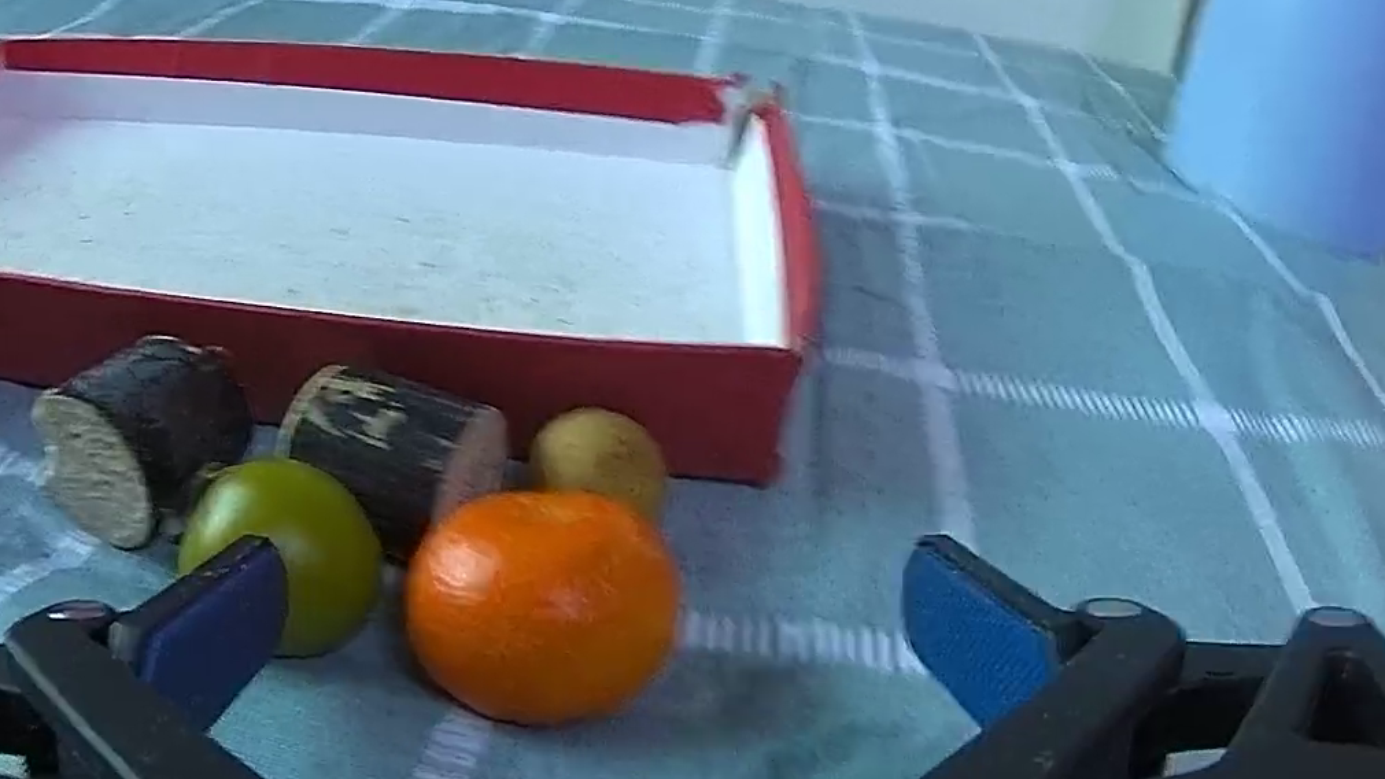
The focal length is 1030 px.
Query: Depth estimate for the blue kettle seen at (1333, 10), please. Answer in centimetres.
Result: 37.1 cm from the camera.
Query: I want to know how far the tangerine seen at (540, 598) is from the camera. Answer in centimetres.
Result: Approximately 14.9 cm.
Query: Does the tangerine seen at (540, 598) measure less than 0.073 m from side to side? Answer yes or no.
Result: yes
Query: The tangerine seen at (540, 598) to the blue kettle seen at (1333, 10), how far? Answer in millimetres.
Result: About 451 mm.
